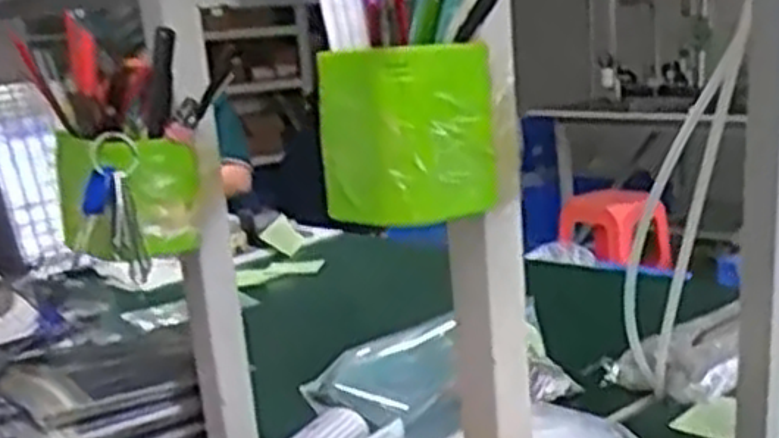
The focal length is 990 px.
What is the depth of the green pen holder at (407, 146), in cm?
49.0
